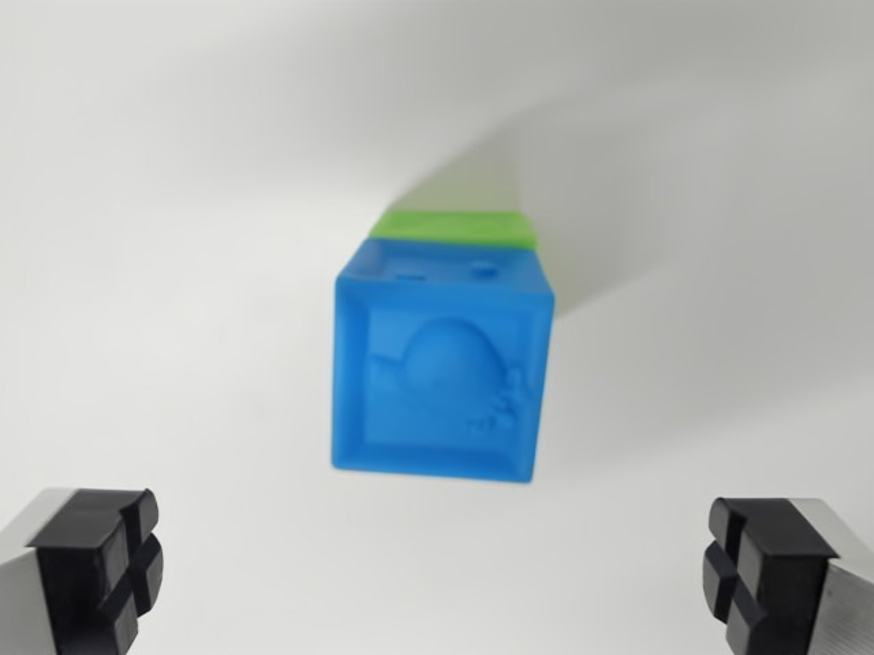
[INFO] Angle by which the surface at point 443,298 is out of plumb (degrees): 84
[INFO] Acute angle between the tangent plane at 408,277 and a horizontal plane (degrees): 88
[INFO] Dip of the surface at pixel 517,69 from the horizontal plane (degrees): 0
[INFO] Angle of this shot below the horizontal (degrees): 73
